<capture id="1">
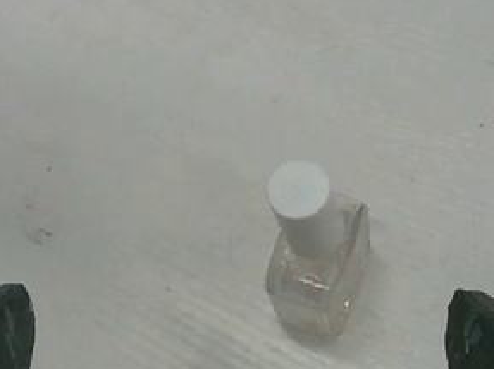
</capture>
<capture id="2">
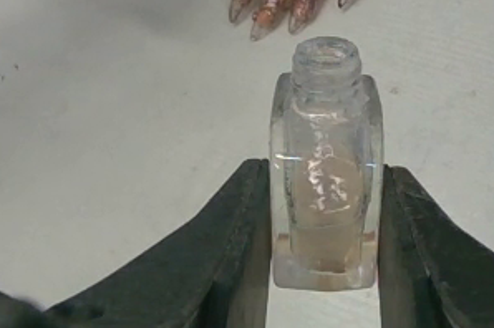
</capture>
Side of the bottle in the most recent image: right.
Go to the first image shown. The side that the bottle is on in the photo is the right.
